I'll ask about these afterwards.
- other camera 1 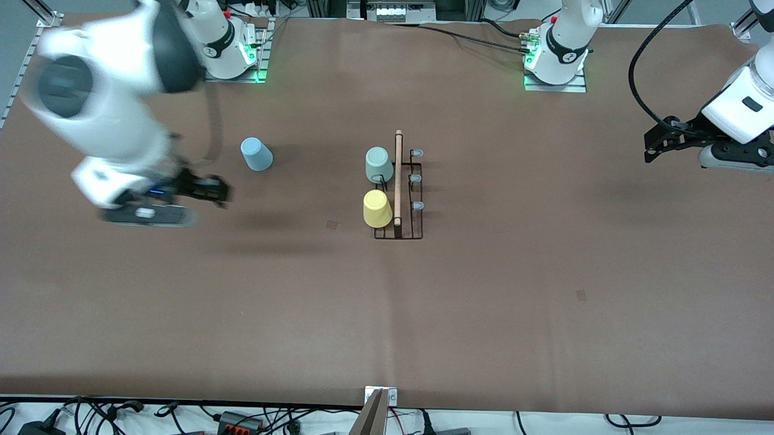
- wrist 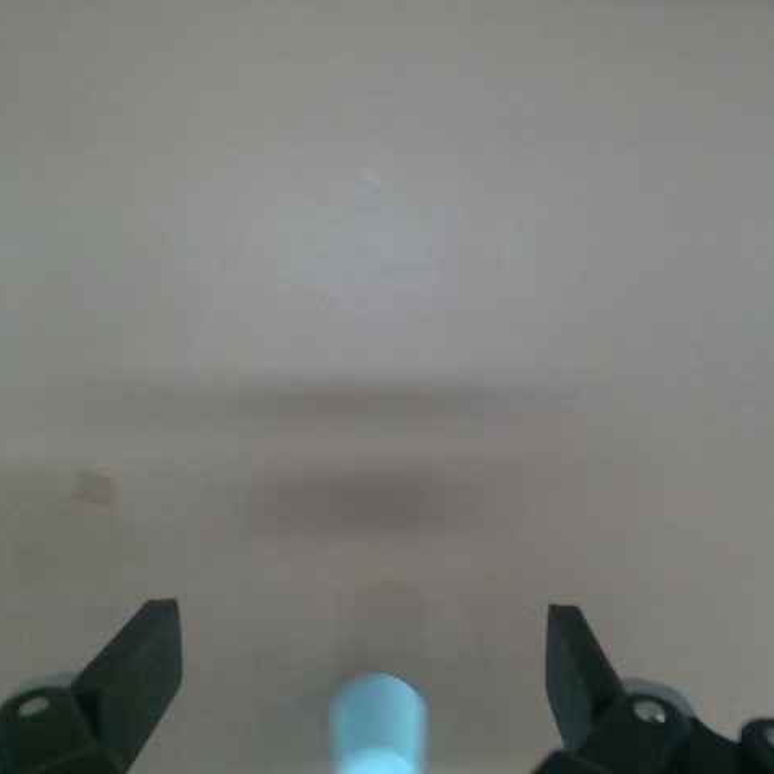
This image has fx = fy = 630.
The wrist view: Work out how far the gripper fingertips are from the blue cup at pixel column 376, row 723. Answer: 35.8 cm
